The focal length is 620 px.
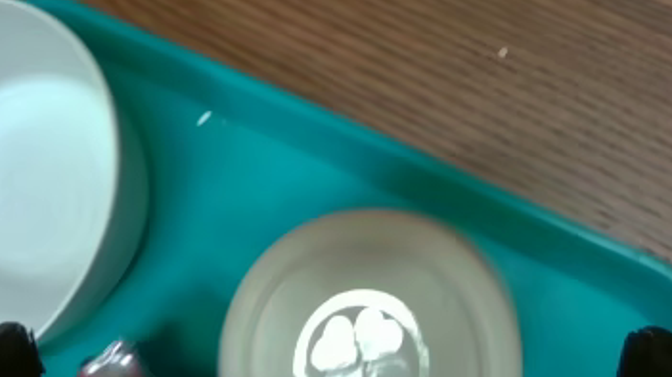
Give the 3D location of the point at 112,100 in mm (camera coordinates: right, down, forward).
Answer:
(-64, -25, 174)

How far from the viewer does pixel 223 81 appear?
8.20 inches

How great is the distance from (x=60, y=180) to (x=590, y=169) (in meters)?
0.181

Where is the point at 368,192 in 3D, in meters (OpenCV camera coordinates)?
(0.011, 0.001, 0.206)

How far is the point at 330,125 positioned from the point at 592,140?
0.085 m

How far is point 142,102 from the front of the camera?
22.5 cm

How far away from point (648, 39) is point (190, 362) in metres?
0.184

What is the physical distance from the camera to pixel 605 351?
188 millimetres

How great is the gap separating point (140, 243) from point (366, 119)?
8.9 cm

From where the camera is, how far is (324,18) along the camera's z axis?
0.222 metres

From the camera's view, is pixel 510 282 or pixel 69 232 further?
pixel 69 232

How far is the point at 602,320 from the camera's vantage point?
0.189 meters

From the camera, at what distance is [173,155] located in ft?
0.719

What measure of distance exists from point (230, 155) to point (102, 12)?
0.082m

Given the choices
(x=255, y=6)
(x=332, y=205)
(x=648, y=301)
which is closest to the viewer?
(x=648, y=301)

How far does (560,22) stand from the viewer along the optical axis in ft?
0.684

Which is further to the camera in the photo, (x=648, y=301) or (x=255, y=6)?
(x=255, y=6)

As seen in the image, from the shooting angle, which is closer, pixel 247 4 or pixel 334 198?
pixel 334 198

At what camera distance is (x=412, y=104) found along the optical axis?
21.2cm

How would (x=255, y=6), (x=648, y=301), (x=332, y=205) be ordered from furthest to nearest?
(x=255, y=6) > (x=332, y=205) > (x=648, y=301)

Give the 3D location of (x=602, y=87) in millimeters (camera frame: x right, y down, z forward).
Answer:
(88, -34, 203)

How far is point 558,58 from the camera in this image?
207 mm

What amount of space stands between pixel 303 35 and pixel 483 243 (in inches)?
3.79
